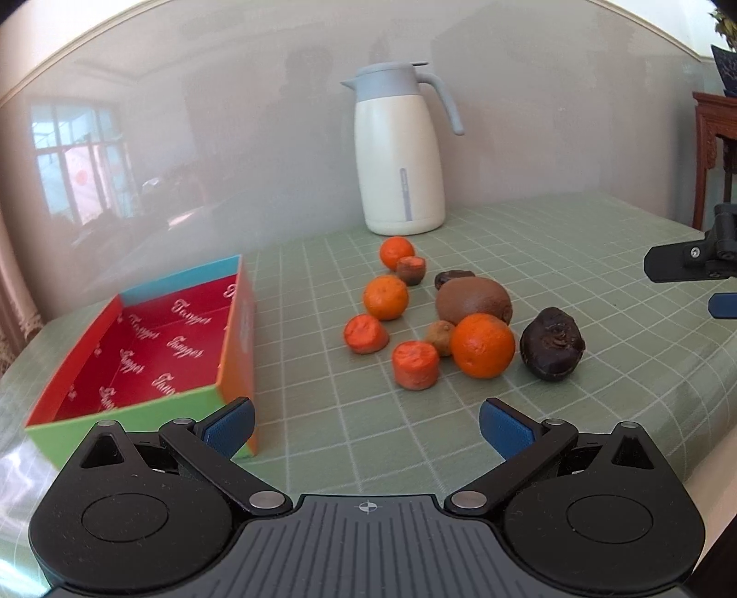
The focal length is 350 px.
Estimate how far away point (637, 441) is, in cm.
6.9
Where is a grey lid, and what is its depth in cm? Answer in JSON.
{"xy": [388, 83], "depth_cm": 39.4}
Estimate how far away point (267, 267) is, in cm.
46.9
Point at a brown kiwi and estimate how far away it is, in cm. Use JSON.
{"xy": [473, 300], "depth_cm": 23.2}
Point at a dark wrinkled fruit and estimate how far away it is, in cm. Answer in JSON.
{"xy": [552, 344], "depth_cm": 19.9}
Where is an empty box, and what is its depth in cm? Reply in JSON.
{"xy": [138, 350], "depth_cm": 31.5}
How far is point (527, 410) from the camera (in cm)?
18.1
